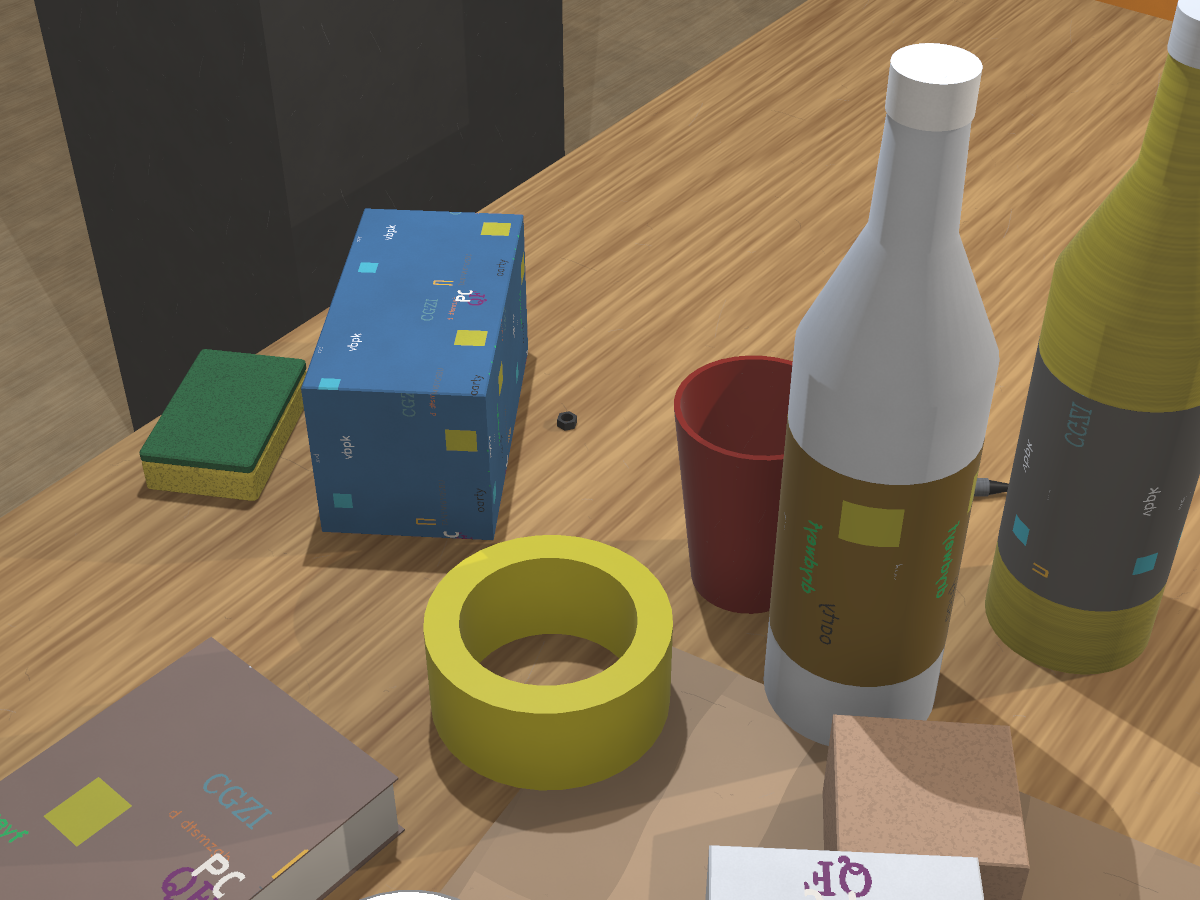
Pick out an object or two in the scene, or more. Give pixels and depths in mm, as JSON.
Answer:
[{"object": "sponge", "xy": [225, 425], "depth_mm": 837}, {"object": "cup", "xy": [733, 481], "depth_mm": 706}]

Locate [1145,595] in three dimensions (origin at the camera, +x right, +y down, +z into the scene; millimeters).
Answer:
(237, 63, 713)

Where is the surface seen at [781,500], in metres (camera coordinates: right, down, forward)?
(0.073, 0.020, 0.661)

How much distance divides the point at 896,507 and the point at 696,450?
119 millimetres

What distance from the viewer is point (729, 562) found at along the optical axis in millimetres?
745

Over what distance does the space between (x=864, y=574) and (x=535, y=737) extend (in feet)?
0.488

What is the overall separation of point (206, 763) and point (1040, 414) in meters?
0.368

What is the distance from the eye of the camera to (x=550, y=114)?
2.019m

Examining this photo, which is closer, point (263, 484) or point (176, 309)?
point (263, 484)

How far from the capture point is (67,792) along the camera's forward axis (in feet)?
2.115

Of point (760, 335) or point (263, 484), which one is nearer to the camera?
point (263, 484)

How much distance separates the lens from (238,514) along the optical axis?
82.2cm

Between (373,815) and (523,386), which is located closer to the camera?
(373,815)

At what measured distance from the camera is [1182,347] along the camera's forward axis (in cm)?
62.3

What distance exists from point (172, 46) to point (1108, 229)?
4.184 feet

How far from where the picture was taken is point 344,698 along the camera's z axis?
727 mm

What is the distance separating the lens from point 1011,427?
0.876 metres

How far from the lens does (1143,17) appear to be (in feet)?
4.158
